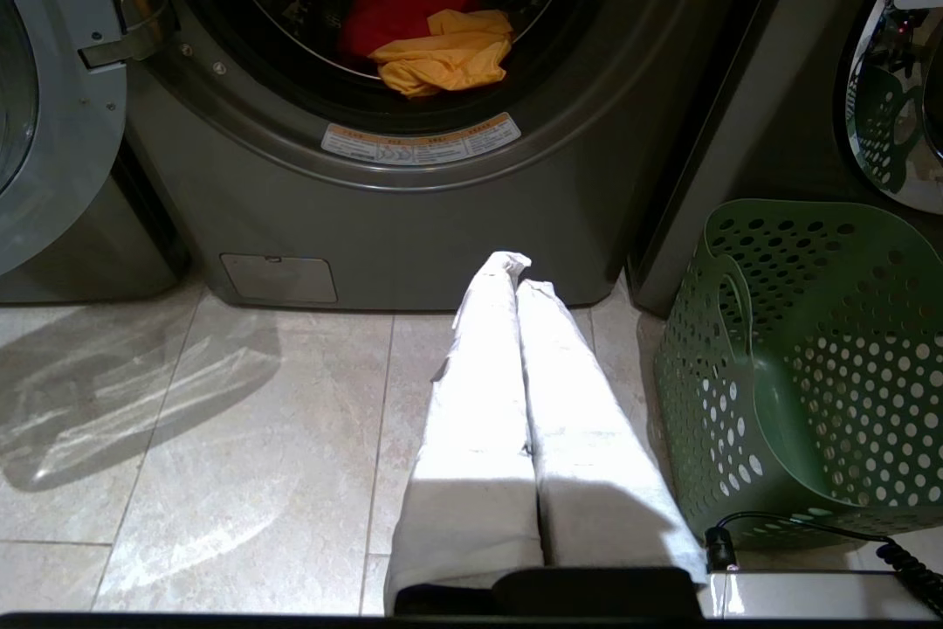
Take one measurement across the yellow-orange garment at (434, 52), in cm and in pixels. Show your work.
True size ≈ 17.0 cm
Opposite edges: (376, 62), (510, 40)
Size in pixels = √((510 − 376)² + (62 − 40)²) = 136 px
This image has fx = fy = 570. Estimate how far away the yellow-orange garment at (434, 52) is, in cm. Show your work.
Distance = focal length × true size / size in pixels = 570 × 17.0 / 136 = 71.2 cm
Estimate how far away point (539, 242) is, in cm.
82.2
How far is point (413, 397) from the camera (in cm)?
88.2
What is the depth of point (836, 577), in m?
0.520
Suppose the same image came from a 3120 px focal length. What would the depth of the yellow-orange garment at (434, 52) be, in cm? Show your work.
Distance = focal length × true size / size in pixels = 3120 × 17.0 / 136 = 390.0 cm
